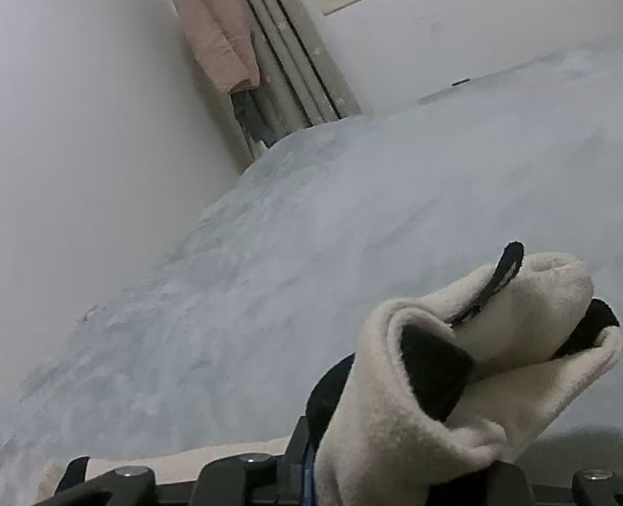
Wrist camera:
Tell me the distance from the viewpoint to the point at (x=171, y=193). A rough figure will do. 218 centimeters or so.
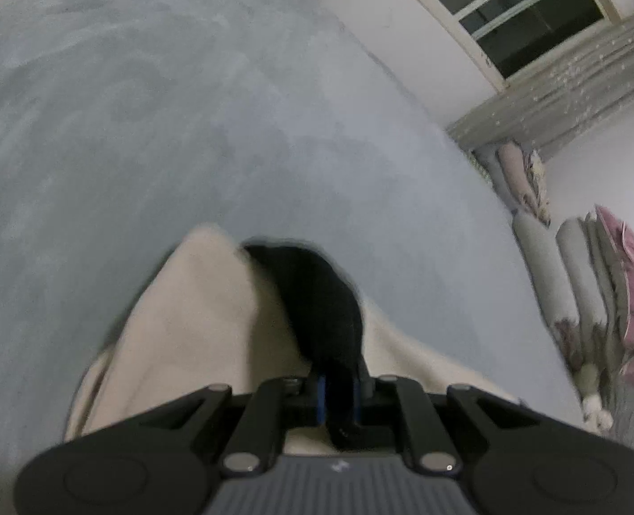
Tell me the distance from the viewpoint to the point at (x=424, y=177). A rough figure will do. 58 centimeters or so.
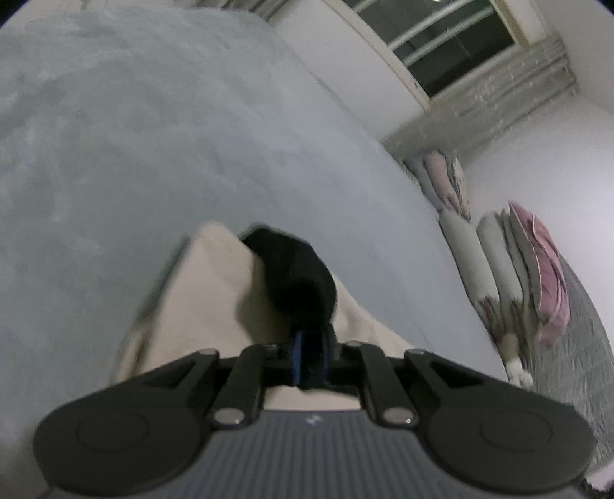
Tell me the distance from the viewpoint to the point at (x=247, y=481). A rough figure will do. 4 centimeters or so.
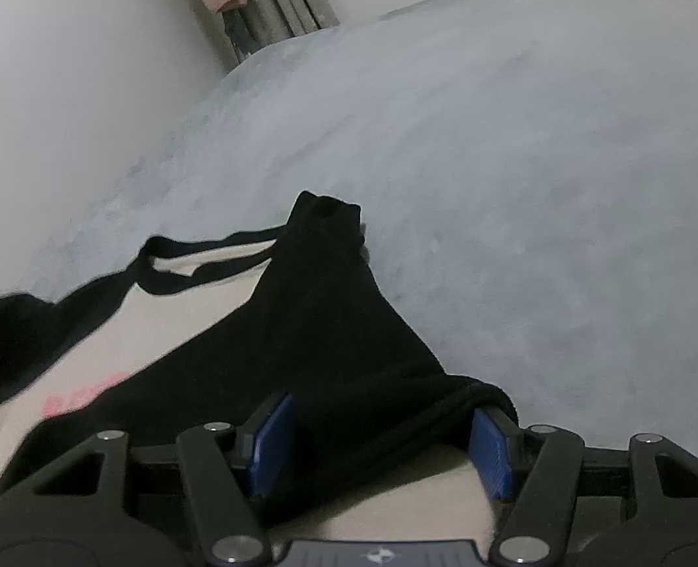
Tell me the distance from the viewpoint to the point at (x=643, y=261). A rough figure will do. 18 centimeters or so.
